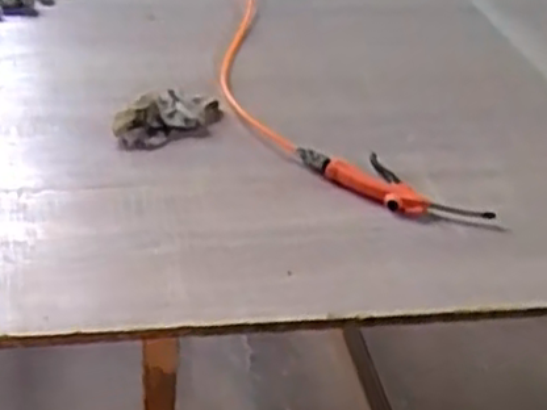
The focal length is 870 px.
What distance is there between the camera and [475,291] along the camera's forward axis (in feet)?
3.488

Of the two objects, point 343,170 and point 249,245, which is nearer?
point 249,245

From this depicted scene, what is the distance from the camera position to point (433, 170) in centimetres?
131.8

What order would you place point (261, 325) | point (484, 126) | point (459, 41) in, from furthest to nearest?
point (459, 41) → point (484, 126) → point (261, 325)

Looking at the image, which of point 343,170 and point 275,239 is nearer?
point 275,239

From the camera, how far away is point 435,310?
102.6 centimetres

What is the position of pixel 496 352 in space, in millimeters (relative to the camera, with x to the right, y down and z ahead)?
(525, 351, 2106)

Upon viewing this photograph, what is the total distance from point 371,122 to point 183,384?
0.734 metres

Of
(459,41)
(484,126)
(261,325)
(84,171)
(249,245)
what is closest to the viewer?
(261,325)

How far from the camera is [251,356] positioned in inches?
71.53

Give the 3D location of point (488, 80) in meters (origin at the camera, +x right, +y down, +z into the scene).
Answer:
(0.357, -0.208, 1.488)

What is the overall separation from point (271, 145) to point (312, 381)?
2.348 ft

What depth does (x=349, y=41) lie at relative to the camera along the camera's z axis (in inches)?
60.45

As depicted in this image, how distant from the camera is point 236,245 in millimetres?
1089

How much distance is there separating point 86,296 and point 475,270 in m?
0.471

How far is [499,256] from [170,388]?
446 mm

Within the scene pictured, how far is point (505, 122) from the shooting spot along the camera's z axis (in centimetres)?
139.7

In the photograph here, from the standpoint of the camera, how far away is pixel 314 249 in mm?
1096

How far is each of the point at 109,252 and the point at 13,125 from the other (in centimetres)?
29.6

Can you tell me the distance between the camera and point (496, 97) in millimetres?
1448

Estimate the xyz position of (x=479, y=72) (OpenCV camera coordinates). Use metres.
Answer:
(0.347, -0.224, 1.509)

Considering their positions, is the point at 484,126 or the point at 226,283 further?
the point at 484,126

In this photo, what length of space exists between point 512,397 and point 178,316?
1383 millimetres
